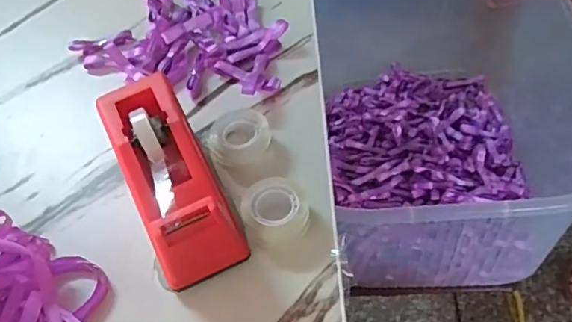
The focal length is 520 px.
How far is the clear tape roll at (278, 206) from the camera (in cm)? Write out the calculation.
Endpoints: (240, 211), (309, 211)
Real size ~ 5.0 cm
Apparent size = 309 - 240 = 69 px
Distance from the camera = focal length * real size / apparent size = 520 * 5.0 / 69 = 37.7 cm
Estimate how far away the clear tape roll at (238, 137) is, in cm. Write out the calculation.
Endpoints: (206, 138), (271, 137)
Real size ~ 5.1 cm
Apparent size = sqrt((271 - 206)**2 + (138 - 137)**2) = 65 px
Distance from the camera = focal length * real size / apparent size = 520 * 5.1 / 65 = 40.8 cm
